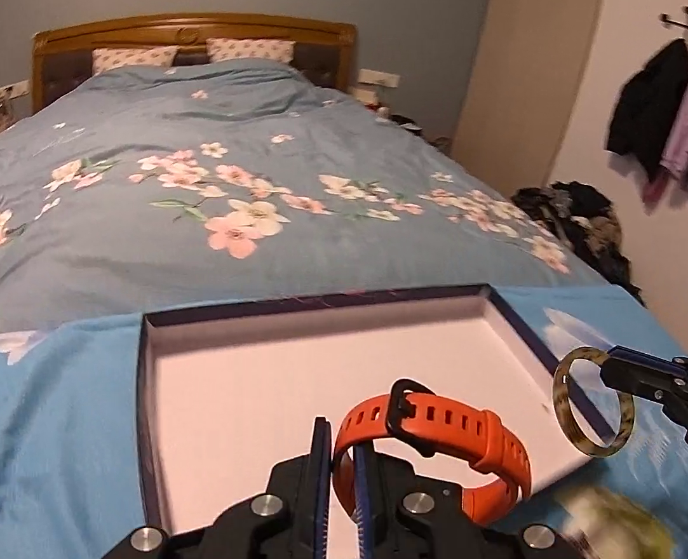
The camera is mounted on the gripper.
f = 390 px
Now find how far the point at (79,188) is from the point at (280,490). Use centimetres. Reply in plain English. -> Just about 65.9 cm.
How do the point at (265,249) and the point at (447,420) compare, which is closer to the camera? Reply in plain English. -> That would be the point at (447,420).
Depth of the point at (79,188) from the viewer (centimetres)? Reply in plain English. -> The camera is 53.7 cm from the point at (79,188).
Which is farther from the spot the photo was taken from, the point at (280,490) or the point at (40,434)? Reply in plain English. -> The point at (40,434), by depth.
